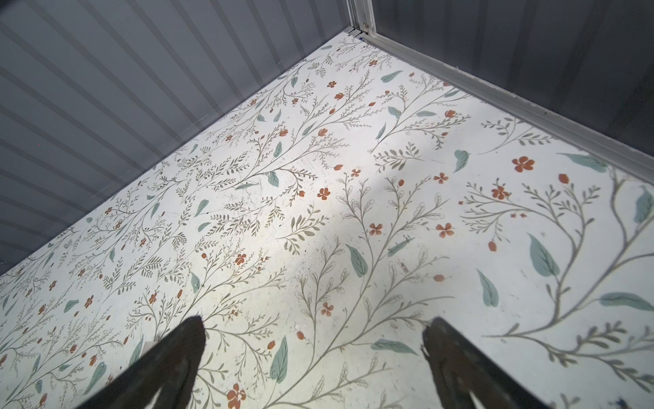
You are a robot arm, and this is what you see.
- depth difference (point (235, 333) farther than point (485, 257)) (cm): 5.0
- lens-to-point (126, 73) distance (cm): 42.2
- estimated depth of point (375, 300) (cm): 20.2
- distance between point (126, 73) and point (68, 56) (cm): 7.5
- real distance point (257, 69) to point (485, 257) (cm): 51.8
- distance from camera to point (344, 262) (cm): 23.0
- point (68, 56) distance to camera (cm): 37.9
